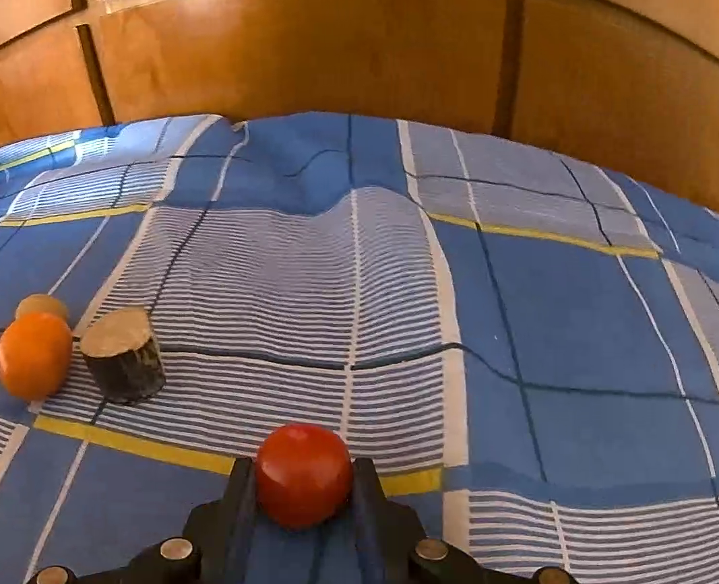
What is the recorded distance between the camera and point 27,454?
113mm

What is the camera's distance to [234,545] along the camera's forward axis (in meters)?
0.072

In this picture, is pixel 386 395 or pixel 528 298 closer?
pixel 386 395

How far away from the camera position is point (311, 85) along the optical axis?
0.339m

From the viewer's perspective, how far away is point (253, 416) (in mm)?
137

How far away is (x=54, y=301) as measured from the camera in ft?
0.520

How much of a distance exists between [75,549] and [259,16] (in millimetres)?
384

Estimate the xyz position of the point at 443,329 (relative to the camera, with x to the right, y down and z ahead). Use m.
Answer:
(0.031, 0.013, 0.149)

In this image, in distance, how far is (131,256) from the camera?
0.206 metres

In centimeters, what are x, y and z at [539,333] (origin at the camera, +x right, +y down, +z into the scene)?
(8.1, 1.6, 17.2)

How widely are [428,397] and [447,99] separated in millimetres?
302

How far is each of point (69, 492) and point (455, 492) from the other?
13.0cm

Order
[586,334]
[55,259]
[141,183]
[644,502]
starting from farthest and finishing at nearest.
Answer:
[141,183], [55,259], [586,334], [644,502]

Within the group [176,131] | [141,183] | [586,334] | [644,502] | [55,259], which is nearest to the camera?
[644,502]

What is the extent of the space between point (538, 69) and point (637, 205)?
14.5cm

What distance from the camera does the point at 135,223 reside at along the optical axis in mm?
228

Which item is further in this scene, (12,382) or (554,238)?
(554,238)

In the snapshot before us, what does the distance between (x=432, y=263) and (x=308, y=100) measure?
9.73 inches

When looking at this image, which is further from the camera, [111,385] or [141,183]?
[141,183]

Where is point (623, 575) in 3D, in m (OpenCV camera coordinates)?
(0.092, 0.085, 0.091)

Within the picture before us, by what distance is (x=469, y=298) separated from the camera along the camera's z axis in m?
0.175

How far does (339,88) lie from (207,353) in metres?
0.280

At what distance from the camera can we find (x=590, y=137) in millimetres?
343
